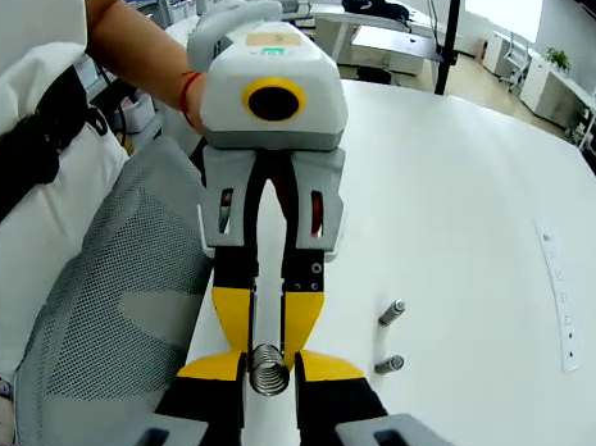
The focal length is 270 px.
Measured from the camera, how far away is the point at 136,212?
0.280m

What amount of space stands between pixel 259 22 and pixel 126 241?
0.267m

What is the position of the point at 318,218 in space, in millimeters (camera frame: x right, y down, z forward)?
(11, -2, 148)

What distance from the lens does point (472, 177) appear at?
0.448 metres

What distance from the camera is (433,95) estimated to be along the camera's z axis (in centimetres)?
65.1

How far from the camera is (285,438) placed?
0.716 ft

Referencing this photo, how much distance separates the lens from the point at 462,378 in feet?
0.809

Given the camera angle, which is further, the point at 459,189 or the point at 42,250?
the point at 459,189

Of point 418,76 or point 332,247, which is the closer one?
point 332,247

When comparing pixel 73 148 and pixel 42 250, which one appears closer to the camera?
pixel 42 250

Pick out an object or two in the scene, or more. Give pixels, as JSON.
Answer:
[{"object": "grey mesh chair", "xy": [115, 333]}]

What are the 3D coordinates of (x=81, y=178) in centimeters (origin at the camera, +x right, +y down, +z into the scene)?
(-18.3, -3.9, 17.4)

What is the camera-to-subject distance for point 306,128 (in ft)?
0.435

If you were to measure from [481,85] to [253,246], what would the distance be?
12.768 ft

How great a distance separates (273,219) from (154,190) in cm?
17.1

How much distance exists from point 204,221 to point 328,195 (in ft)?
0.232

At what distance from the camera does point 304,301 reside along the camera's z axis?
0.135 meters

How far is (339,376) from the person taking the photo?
3.22 inches
